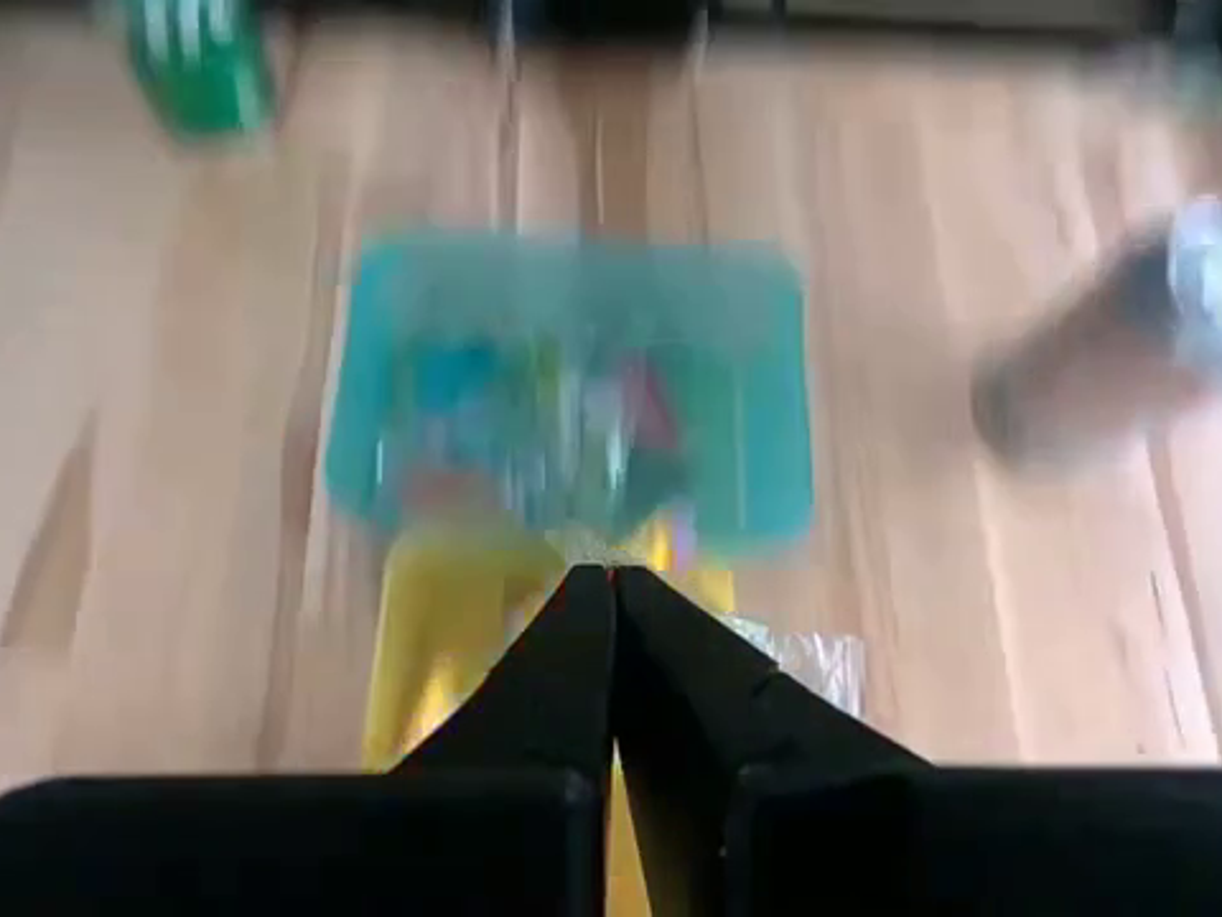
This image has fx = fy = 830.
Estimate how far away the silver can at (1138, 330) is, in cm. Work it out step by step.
True span ≈ 5.6 cm
Opposite edges: (1102, 279), (1191, 403)
Span in pixels = √((1191 − 1102)² + (403 − 279)²) = 153 px
Distance from the camera = focal length × true span ÷ span in pixels = 830 × 5.6 ÷ 153 = 30.4 cm
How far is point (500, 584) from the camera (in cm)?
31.3
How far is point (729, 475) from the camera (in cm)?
37.3
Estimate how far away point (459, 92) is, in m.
0.454
